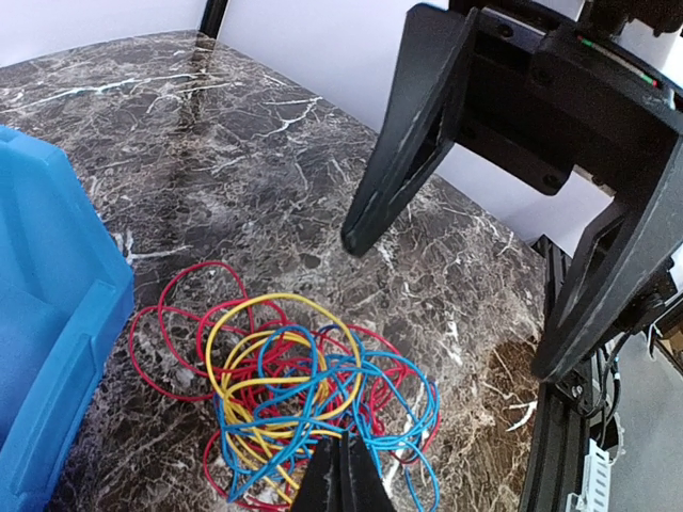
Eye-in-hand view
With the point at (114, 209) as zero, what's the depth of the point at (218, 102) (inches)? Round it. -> 6
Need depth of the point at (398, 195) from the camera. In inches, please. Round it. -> 4
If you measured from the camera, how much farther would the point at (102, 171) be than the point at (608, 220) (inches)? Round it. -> 6
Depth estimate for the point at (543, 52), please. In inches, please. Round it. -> 3
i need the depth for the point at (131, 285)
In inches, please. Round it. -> 6
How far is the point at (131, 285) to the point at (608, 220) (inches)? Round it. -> 8
